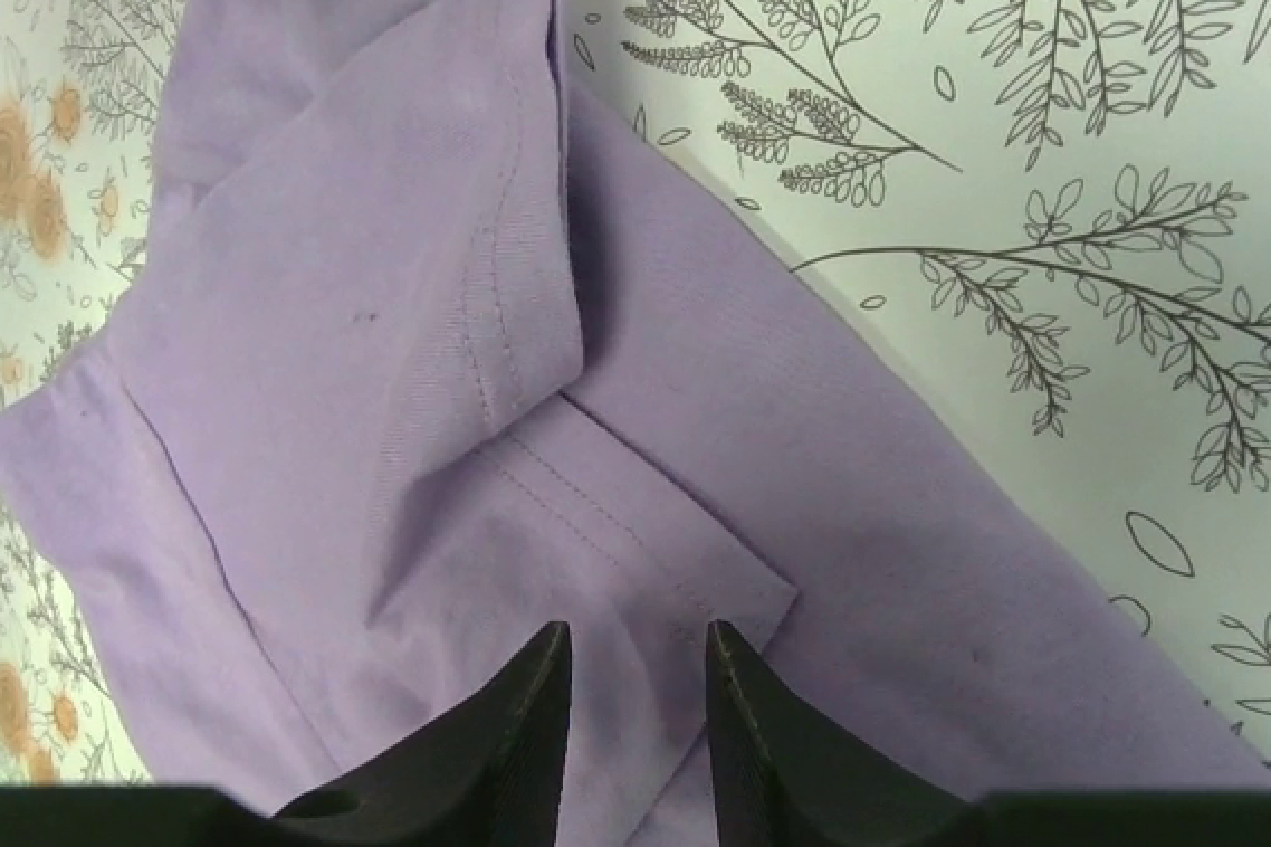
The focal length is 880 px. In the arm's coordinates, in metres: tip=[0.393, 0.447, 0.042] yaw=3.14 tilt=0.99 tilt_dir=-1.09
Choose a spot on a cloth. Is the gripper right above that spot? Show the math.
Cloth: at (447, 378)
Spot straight below the gripper: (676, 632)
Offset right in the image ≈ -0.036 m
Offset up in the image ≈ 0.046 m
Image right, in the arm's axes = (cos(yaw), sin(yaw)) = (cos(3.14), sin(3.14)) = (-1.000, 0.002)
Image up, in the arm's axes = (-sin(yaw), cos(yaw)) = (-0.002, -1.000)
Move = offset right × image right + offset up × image up = -0.036 × (-1.000, 0.002) + 0.046 × (-0.002, -1.000) = (0.036, -0.046) m
New position = tip + move = (0.393, 0.447) + (0.036, -0.046) = (0.429, 0.401) m
Length of the move = √(0.036² + (-0.046)²) = 0.058 m
Lined up (within 0.02 m)? 0.058 ≥ 0.02, so no
